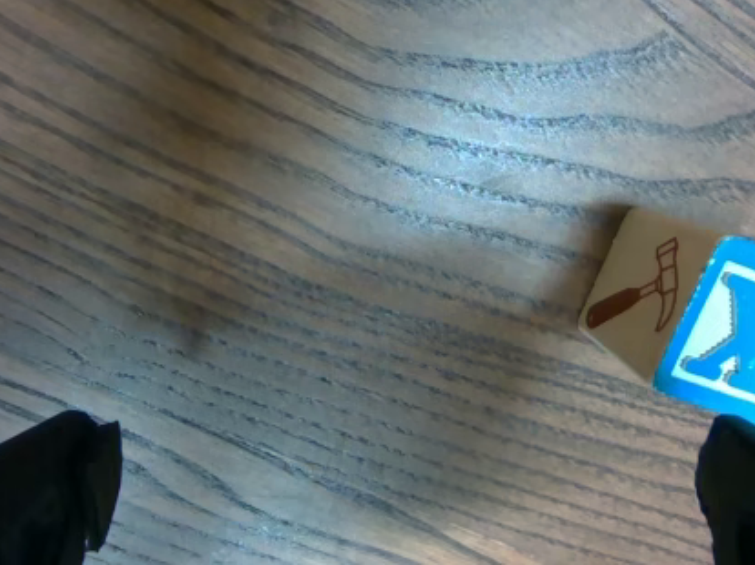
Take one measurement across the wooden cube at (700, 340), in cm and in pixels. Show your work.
Actual size ≈ 3.0 cm
Edge pixels: (678, 396), (742, 239)
Apparent size = √((742 - 678)² + (396 - 239)²) = 170 px
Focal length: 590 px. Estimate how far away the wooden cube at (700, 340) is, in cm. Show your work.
Depth = focal length · actual size / apparent size = 590 · 3.0 / 170 = 10.4 cm
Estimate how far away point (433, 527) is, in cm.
14.2
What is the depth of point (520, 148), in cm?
12.6
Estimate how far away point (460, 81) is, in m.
0.121
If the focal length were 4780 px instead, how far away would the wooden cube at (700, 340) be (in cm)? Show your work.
Depth = focal length · actual size / apparent size = 4780 · 3.0 / 170 = 84.4 cm
